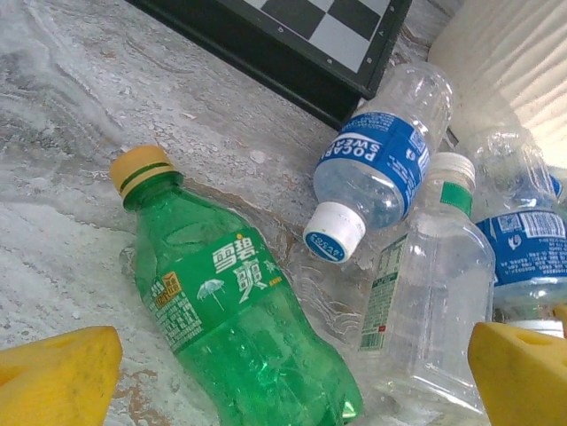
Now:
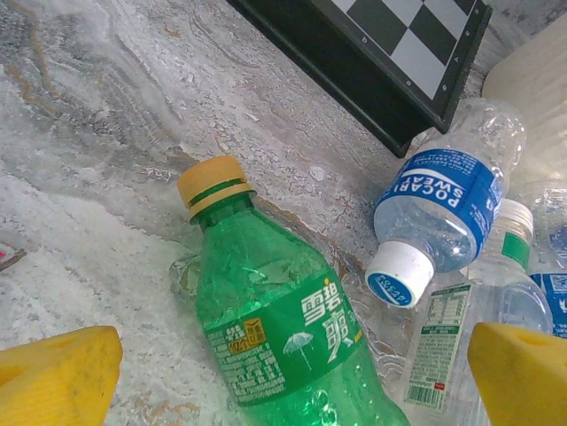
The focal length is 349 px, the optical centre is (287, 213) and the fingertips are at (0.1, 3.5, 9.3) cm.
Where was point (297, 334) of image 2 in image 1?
[208, 281]
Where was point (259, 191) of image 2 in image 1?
[200, 178]
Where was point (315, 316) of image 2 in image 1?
[226, 265]
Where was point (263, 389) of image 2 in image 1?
[185, 333]
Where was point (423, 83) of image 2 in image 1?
[346, 59]
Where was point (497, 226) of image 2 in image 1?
[435, 178]
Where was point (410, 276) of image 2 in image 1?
[338, 230]
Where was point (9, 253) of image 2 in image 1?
out of view
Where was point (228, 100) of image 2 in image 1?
[164, 105]
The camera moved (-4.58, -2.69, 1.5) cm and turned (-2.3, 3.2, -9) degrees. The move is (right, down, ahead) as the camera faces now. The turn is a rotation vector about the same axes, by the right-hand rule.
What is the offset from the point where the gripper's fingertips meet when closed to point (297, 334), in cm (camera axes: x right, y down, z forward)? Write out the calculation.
Match in image 1: (208, 281)
Lens distortion: small
Without the rotation = (208, 281) rotated by (2.3, -3.2, 9) degrees = (179, 253)
Disparity in x = 179 - 297 = -118 px
Pixels from centre = 179 - 287 = -108 px
Depth = (focal length * move right - pixels from centre * move ahead) / disparity = (349 * (-4.58) - (-108) * 1.5) / (-118) = (-1598.42 - (-162)) / (-118) = -1436.42 / (-118) = 12.2 cm
Right of the camera = (x - centre x) * depth / focal length = (297 - 287) * 12.2 / 349 = 0.3 cm
Down from the camera = (y - centre y) * depth / focal length = (334 - 213) * 12.2 / 349 = 4.2 cm
From the fingertips = (right, down, depth) - fingertips = (0.3, 4.2, 12.2) - (0.1, 3.5, 9.3) = (0.2, 0.7, 2.9) cm
If I closed now, would that point be between the fingertips? no
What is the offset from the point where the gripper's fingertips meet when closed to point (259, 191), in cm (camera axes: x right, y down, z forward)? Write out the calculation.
Match in image 1: (200, 178)
Lens distortion: small
Without the rotation = (200, 178) rotated by (2.3, -3.2, 9) degrees = (186, 148)
Disparity in x = 186 - 259 = -73 px
Pixels from centre = 186 - 287 = -101 px
Depth = (focal length * move right - pixels from centre * move ahead) / disparity = (349 * (-4.58) - (-101) * 1.5) / (-73) = (-1598.42 - (-151.5)) / (-73) = -1446.92 / (-73) = 19.8 cm
Right of the camera = (x - centre x) * depth / focal length = (259 - 287) * 19.8 / 349 = -1.6 cm
Down from the camera = (y - centre y) * depth / focal length = (191 - 213) * 19.8 / 349 = -1.2 cm
From the fingertips = (right, down, depth) - fingertips = (-1.6, -1.2, 19.8) - (0.1, 3.5, 9.3) = (-1.7, -4.7, 10.5) cm
If I closed now, would that point be between the fingertips? no
